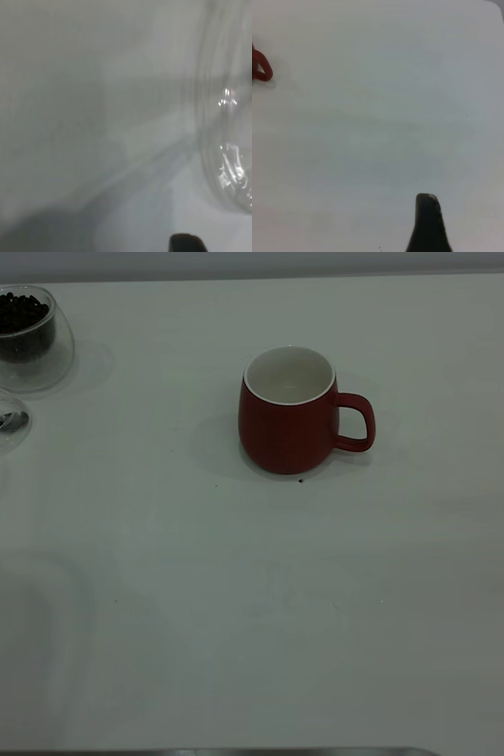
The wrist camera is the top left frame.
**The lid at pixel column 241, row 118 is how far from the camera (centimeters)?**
Its depth is about 19 cm.

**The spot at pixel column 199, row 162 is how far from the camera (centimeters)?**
Its depth is about 17 cm.

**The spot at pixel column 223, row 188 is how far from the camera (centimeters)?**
Its depth is about 19 cm.

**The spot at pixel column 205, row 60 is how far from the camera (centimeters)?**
Its depth is about 17 cm.

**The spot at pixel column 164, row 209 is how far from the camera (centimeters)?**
Its depth is about 15 cm.

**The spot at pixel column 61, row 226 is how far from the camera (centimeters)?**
Its depth is about 12 cm.

